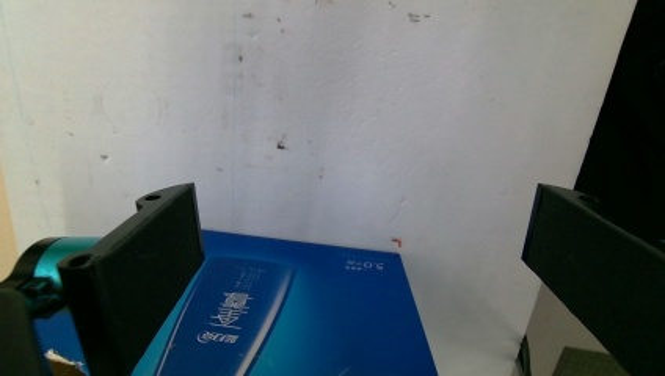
Operator: what depth is the spot at pixel (505, 85) at
Robot: ~27.0 cm.
Operator: What's the depth of the spot at pixel (551, 86) in this frame?
Robot: ~27.0 cm.
Operator: What is the depth value of the spot at pixel (187, 116)?
Robot: ~28.0 cm.
